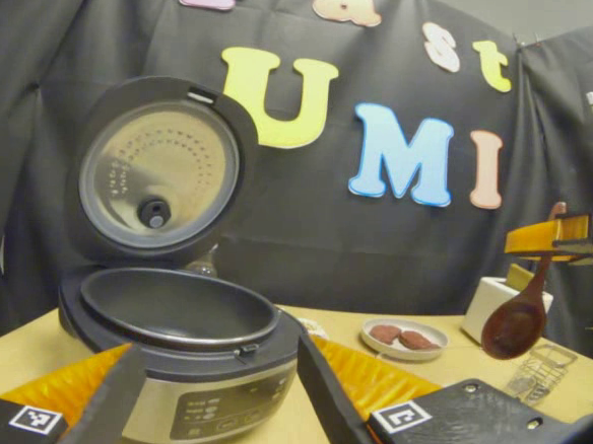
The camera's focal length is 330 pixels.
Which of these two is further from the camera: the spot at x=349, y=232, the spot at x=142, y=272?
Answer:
the spot at x=349, y=232
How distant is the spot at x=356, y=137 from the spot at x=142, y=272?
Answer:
78.9 cm
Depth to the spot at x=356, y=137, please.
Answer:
96.1 cm
